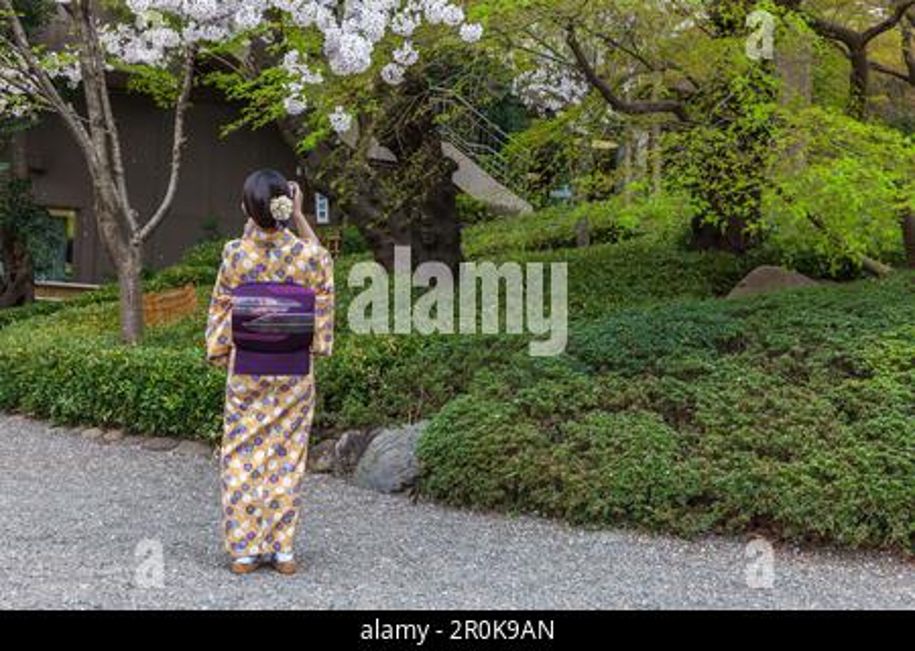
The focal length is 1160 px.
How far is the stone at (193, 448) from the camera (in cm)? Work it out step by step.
Edges: (175, 447), (212, 452)
Physical size ≈ 28.1 cm
Size in the image = sqrt((212 - 175)^2 + (452 - 447)^2) = 37 px
Depth = focal length * physical size / size in the image = 1160 * 28.1 / 37 = 881.0 cm
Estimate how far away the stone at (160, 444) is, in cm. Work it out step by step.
Edges: (142, 444), (178, 444)
Physical size ≈ 28.7 cm
Size in the image = 178 - 142 = 36 px
Depth = focal length * physical size / size in the image = 1160 * 28.7 / 36 = 924.8 cm
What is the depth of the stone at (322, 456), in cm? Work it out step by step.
Edges: (323, 440), (323, 473)
Physical size ≈ 23.5 cm
Size in the image = 473 - 440 = 33 px
Depth = focal length * physical size / size in the image = 1160 * 23.5 / 33 = 826.1 cm
